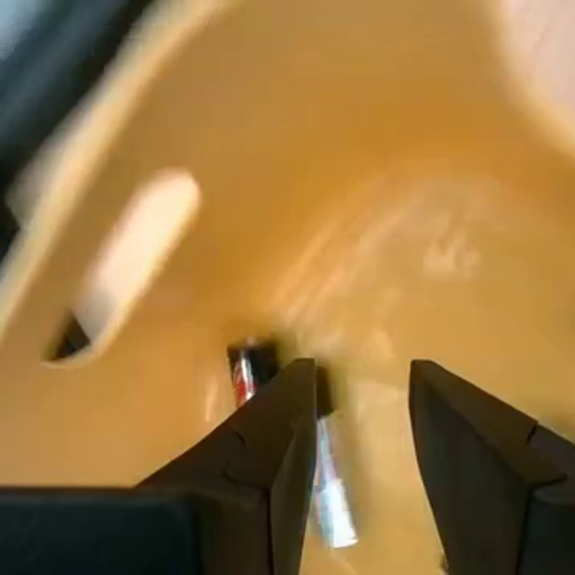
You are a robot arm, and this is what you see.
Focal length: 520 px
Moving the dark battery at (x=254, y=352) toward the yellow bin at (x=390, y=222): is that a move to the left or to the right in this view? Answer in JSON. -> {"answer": "right"}
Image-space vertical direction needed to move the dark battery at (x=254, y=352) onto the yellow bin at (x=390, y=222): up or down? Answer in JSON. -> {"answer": "up"}
